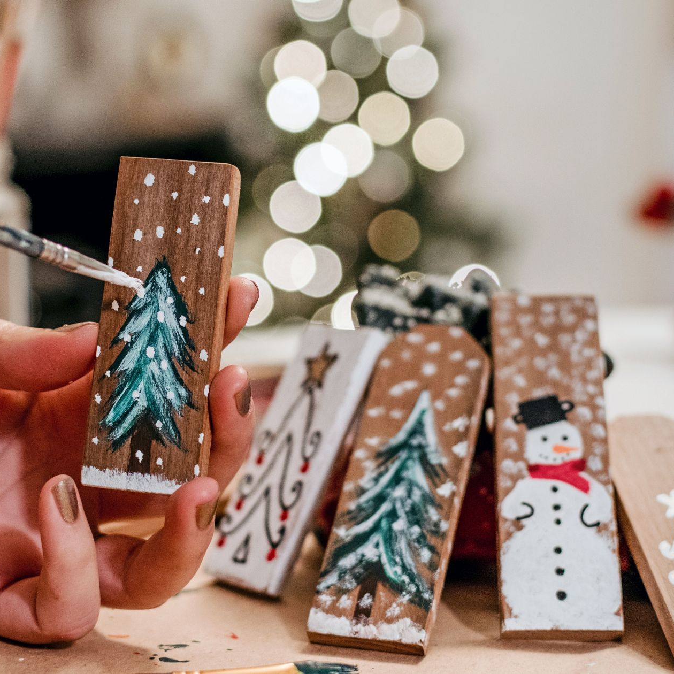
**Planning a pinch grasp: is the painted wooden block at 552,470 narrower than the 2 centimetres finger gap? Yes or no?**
no

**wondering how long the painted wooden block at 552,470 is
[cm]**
10.6 centimetres

